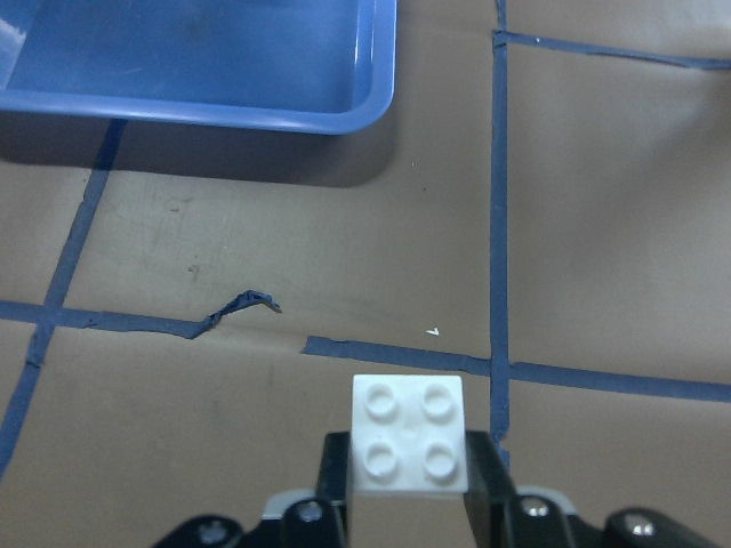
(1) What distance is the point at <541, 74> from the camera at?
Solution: Depth: 36.7 cm.
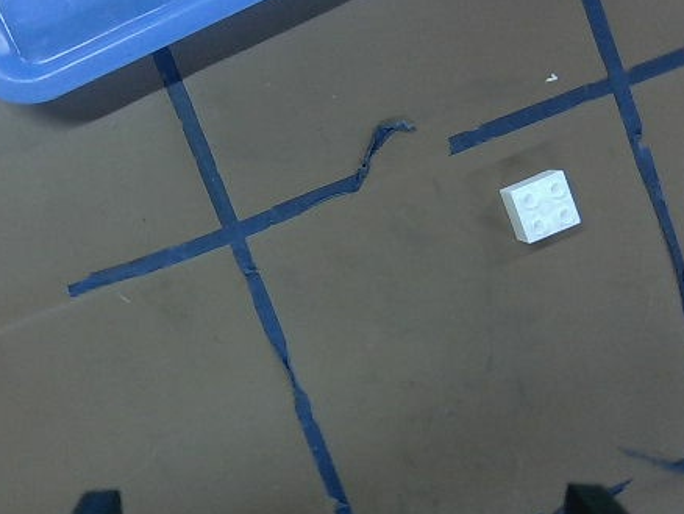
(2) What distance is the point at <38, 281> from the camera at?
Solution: Depth: 40.8 cm.
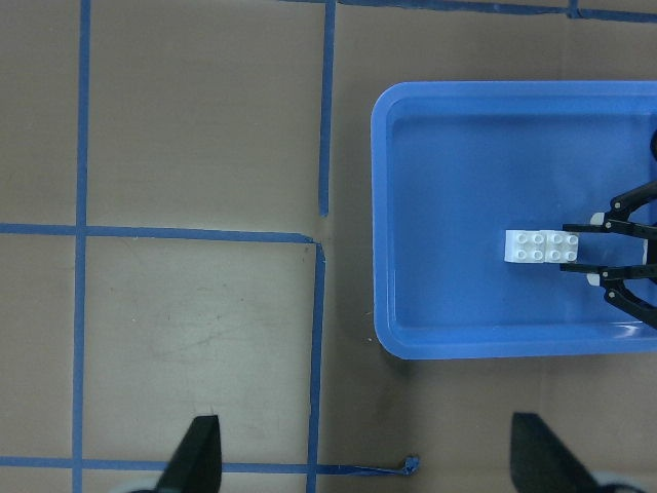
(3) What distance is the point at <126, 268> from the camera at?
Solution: Depth: 48.0 cm.
